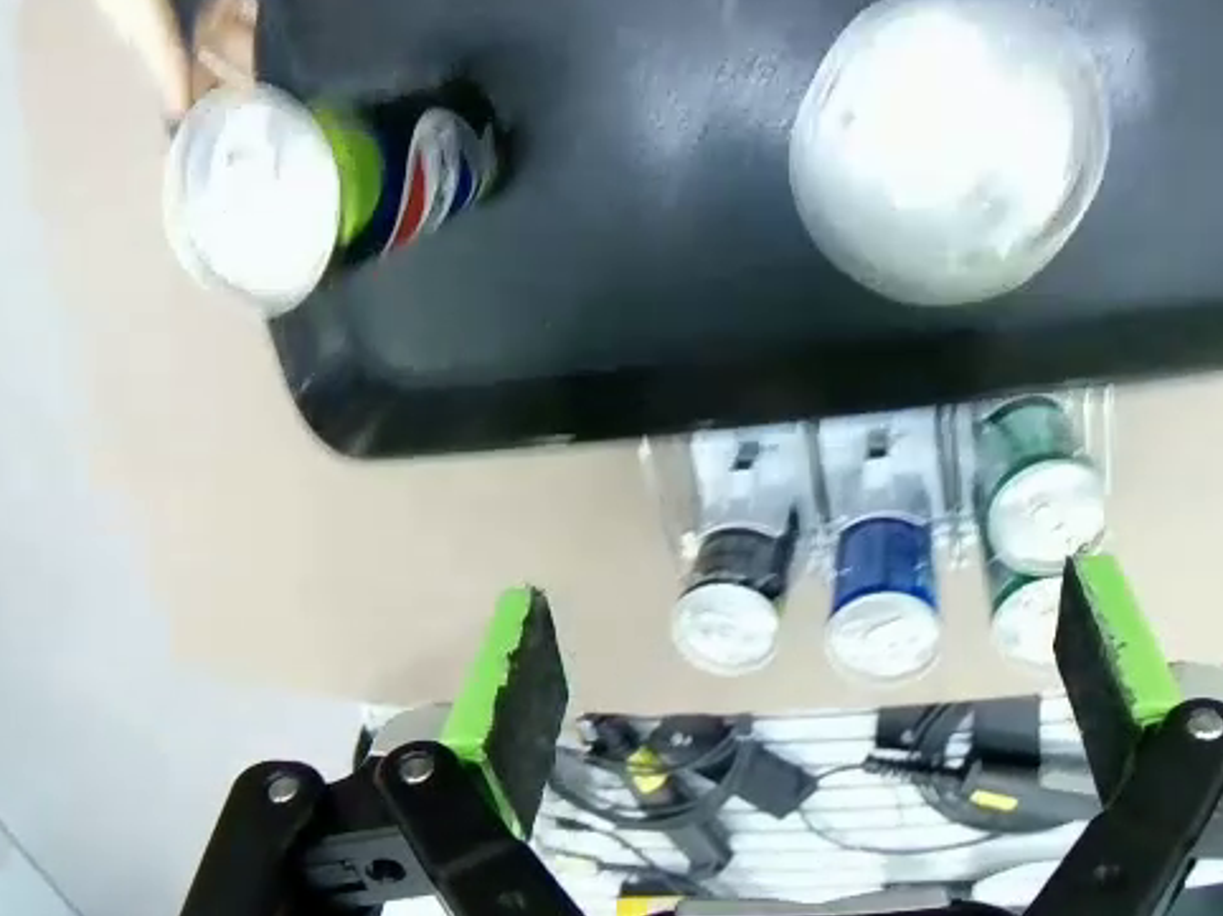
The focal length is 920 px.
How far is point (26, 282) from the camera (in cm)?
159.8
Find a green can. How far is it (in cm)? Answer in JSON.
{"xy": [1039, 490], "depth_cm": 35.3}
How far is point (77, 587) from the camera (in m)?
1.865
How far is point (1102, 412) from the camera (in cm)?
48.3
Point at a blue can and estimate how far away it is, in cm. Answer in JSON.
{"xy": [881, 638], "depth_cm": 38.5}
